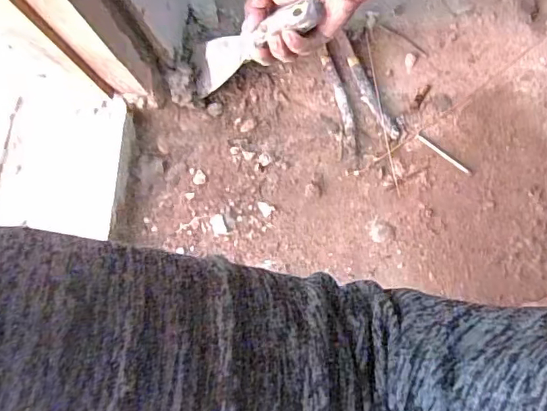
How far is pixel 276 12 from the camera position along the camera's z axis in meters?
0.50

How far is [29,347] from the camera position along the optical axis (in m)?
0.11

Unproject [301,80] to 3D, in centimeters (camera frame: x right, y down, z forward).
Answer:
(3.5, -15.5, 63.0)

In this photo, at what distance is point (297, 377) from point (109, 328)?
0.165 ft

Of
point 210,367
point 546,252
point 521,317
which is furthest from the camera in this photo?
point 546,252

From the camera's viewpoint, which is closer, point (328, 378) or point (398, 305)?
point (328, 378)

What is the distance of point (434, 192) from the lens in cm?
57.0

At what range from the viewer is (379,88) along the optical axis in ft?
1.98

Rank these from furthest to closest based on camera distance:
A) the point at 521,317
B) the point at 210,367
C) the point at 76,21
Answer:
the point at 76,21 → the point at 521,317 → the point at 210,367

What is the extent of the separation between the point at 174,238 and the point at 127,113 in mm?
151

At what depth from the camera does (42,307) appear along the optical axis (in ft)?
0.38

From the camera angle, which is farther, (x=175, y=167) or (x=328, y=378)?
(x=175, y=167)

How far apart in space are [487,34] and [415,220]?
0.26 metres

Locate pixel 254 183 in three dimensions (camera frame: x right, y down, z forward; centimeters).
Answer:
(-2.0, -2.7, 60.4)

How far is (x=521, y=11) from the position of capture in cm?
60.3

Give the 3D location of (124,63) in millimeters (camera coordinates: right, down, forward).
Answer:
(-142, -138, 513)

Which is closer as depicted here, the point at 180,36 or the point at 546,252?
the point at 546,252

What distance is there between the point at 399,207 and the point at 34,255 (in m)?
0.49

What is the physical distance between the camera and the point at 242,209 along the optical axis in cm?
59.9

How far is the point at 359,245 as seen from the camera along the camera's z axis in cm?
56.6

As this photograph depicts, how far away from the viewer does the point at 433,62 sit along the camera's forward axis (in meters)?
0.61

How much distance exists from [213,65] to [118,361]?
1.691 feet

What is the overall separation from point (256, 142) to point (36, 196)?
0.791 ft
